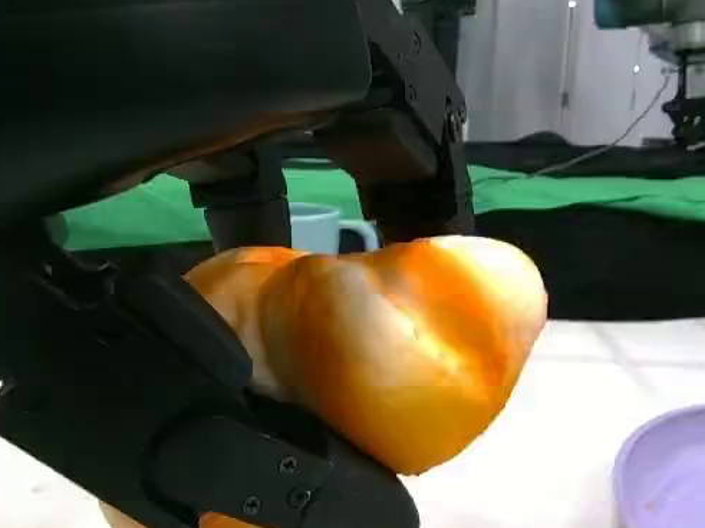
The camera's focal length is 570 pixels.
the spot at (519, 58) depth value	1531 millimetres.
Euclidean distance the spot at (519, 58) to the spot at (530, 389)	1403 millimetres.
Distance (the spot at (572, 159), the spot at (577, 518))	636 millimetres.
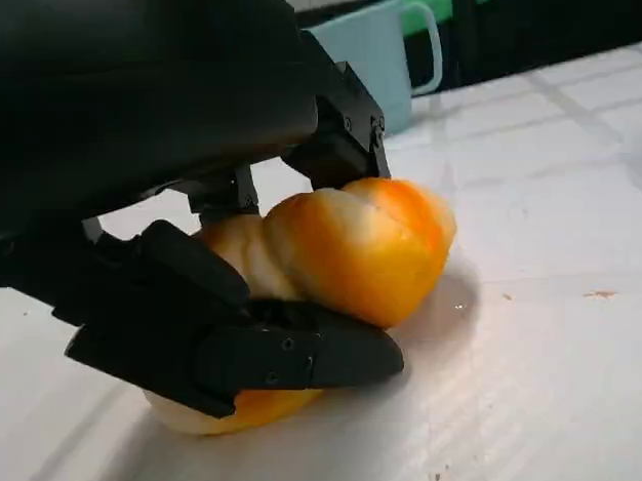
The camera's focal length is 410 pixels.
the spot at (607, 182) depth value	173 millimetres.
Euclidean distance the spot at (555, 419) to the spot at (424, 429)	31 millimetres.
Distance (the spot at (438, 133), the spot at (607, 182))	156 millimetres.
